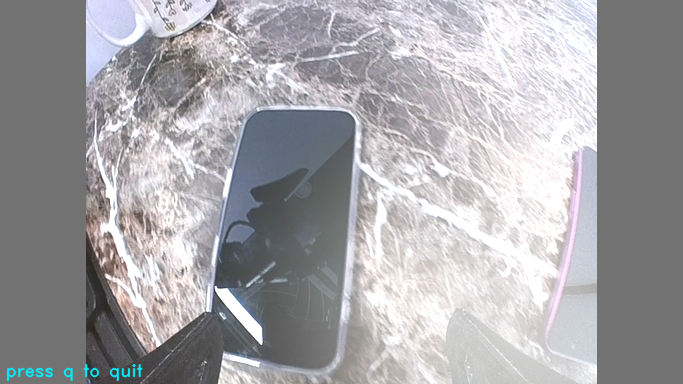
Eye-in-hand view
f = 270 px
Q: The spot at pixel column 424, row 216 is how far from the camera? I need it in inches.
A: Roughly 5.7 inches from the viewpoint.
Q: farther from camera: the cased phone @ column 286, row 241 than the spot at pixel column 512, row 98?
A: No.
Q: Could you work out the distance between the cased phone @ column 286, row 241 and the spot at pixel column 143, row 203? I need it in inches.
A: ~4.6 inches
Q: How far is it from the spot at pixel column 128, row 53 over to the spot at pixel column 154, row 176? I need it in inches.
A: 7.7 inches or so.
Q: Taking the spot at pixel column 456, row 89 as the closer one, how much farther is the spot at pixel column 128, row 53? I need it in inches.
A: 2.4 inches.
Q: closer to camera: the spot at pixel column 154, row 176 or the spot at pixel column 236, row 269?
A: The spot at pixel column 236, row 269 sits closer.
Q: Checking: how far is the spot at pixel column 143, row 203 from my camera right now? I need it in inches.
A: Around 6.5 inches.
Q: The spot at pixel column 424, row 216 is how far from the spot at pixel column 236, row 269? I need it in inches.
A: Just about 4.1 inches.
